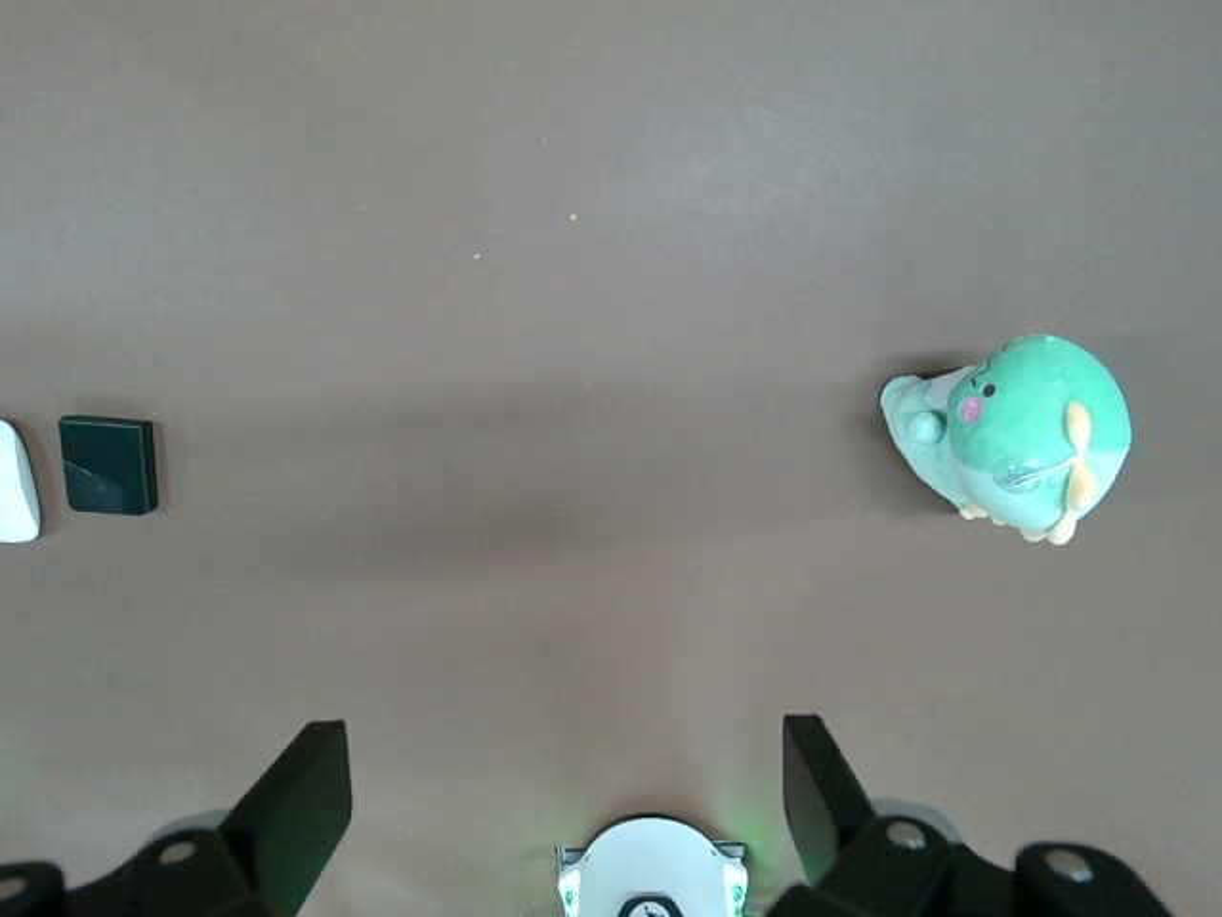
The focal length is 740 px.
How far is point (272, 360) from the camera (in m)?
0.621
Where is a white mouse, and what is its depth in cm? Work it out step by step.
Location: (20, 495)
Edge pixels: (20, 438), (20, 541)
Size in pixels = 541 - 438 = 103 px
True size ≈ 9.3 cm
Distance from the camera = focal length × true size / size in pixels = 740 × 9.3 / 103 = 66.8 cm
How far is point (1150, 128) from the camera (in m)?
0.553
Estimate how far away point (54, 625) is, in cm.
69.1
